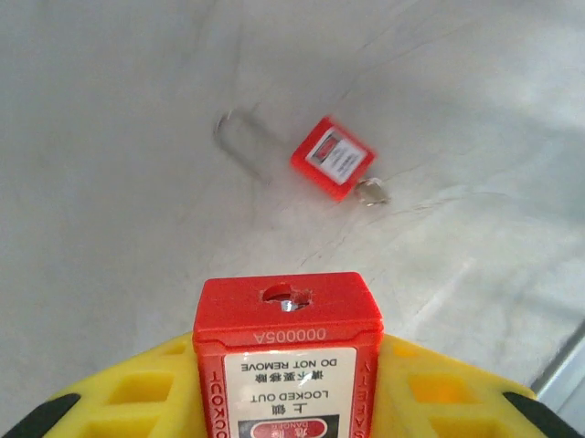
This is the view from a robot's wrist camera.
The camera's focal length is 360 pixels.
Question: Range to the point at (162, 100)?
A) 39.7 cm
B) 60.9 cm
C) 25.8 cm
D) 93.6 cm
Answer: C)

Question: The red padlock @ (287, 351) and the point at (536, 100): which of them is farther from the lens?
A) the point at (536, 100)
B) the red padlock @ (287, 351)
Answer: A)

Question: Measure how far the point at (571, 121) and the red padlock @ (287, 351) are from each other.
A) 15.1 cm
B) 32.6 cm
Answer: B)

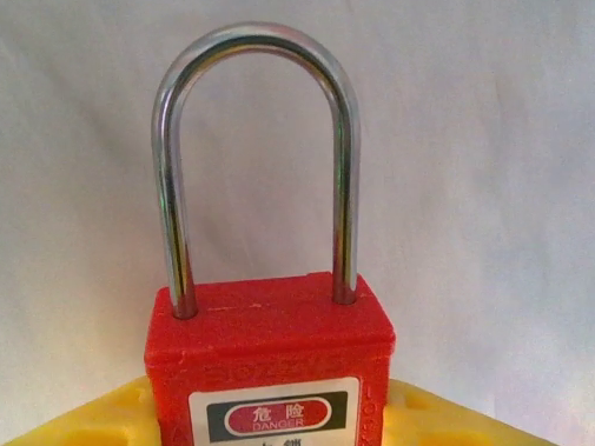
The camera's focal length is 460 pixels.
Question: Range to the red padlock @ (269, 355)?
A) 6.7 cm
B) 13.6 cm
Answer: A)

Question: The point at (582, 119) and the point at (501, 364): which of them is farther from the lens?
A) the point at (501, 364)
B) the point at (582, 119)
Answer: A)

Question: Measure how far the point at (415, 325) and the red padlock @ (269, 355) are from each other.
A) 16.8 cm
B) 1.7 cm
C) 3.7 cm
D) 7.9 cm
Answer: D)

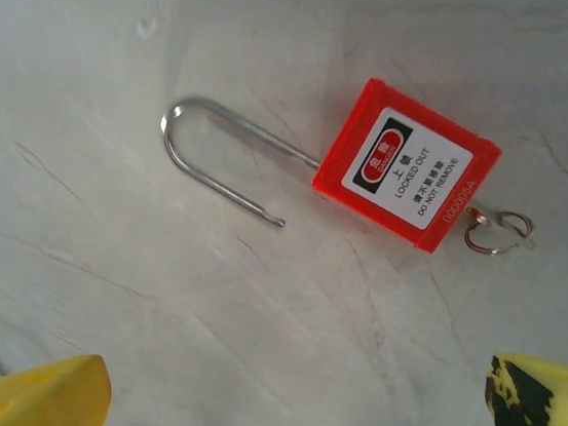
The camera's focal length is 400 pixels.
Question: Range to the point at (249, 390)?
A) 34.8 cm
B) 17.2 cm
Answer: B)

Question: The tiny silvery-grey metal key @ (505, 235) and the square red plastic padlock @ (408, 166): which of them is farther from the lens?
A) the tiny silvery-grey metal key
B) the square red plastic padlock
Answer: A)

Question: Measure how far the square red plastic padlock @ (408, 166) and the tiny silvery-grey metal key @ (505, 235) are from each other.
A) 5.2 cm
B) 2.4 cm
Answer: A)

